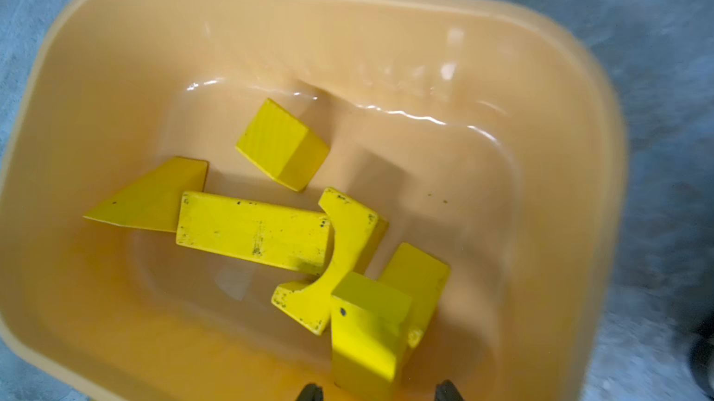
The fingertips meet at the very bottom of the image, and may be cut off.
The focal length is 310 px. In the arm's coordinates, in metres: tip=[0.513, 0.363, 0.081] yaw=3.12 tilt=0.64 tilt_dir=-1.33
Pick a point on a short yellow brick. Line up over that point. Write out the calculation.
Short yellow brick: pixel (253, 231)
Where the gripper would land: (386, 366)
Error right in the image ≈ -0.068 m
Error up in the image ≈ 0.055 m
Image right, in the arm's axes = (cos(yaw), sin(yaw)) = (cos(3.12), sin(3.12)) = (-1.000, 0.022)
Image up, in the arm's axes = (-sin(yaw), cos(yaw)) = (-0.022, -1.000)
Move = error right × image right + error up × image up = -0.068 × (-1.000, 0.022) + 0.055 × (-0.022, -1.000) = (0.067, -0.056) m
Goal = tip + move = (0.513, 0.363) + (0.067, -0.056) = (0.580, 0.307) m
Length of the move = √(0.067² + (-0.056)²) = 0.087 m
Lined up before the move (within 0.02 m)? 0.087 ≥ 0.02, so no
